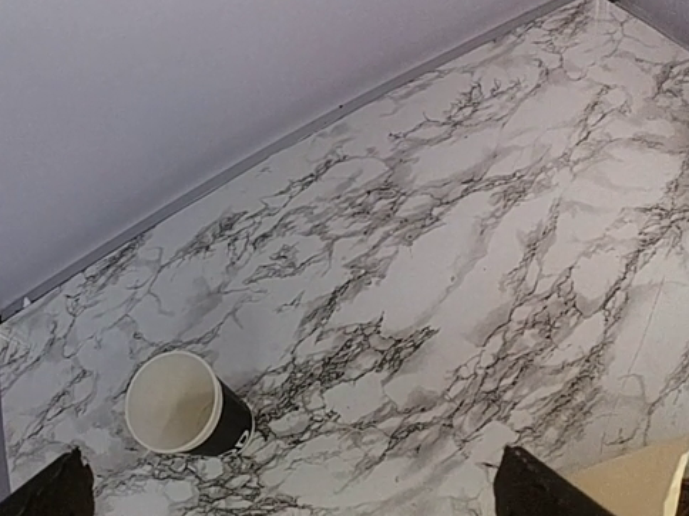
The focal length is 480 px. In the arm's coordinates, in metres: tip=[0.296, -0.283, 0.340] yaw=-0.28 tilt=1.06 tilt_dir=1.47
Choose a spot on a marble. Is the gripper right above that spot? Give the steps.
Marble: at (486, 265)
Spot straight below the gripper: (413, 510)
Error right in the picture ≈ 0.098 m
Error up in the picture ≈ 0.223 m
Picture right, in the arm's axes = (cos(yaw), sin(yaw)) = (cos(-0.28), sin(-0.28)) = (0.961, -0.276)
Picture up, in the arm's axes = (-sin(yaw), cos(yaw)) = (0.276, 0.961)
Move = error right · picture right + error up · picture up = 0.098 · (0.961, -0.276) + 0.223 · (0.276, 0.961) = (0.156, 0.187) m
Target = tip + move = (0.296, -0.283) + (0.156, 0.187) = (0.452, -0.096) m
Length of the move = √(0.156² + 0.187²) = 0.244 m
Lined up (within 0.02 m)? 0.244 ≥ 0.02, so no
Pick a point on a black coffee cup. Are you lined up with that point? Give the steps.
Black coffee cup: at (182, 410)
Spot straight below the gripper: (413, 510)
Error right in the picture ≈ -0.170 m
Error up in the picture ≈ 0.085 m
Picture right, in the arm's axes = (cos(yaw), sin(yaw)) = (cos(-0.28), sin(-0.28)) = (0.961, -0.276)
Picture up, in the arm's axes = (-sin(yaw), cos(yaw)) = (0.276, 0.961)
Move = error right · picture right + error up · picture up = -0.170 · (0.961, -0.276) + 0.085 · (0.276, 0.961) = (-0.140, 0.129) m
Target = tip + move = (0.296, -0.283) + (-0.140, 0.129) = (0.156, -0.154) m
Length of the move = √((-0.140)² + 0.129²) = 0.190 m
Lined up (within 0.02 m)? 0.190 ≥ 0.02, so no
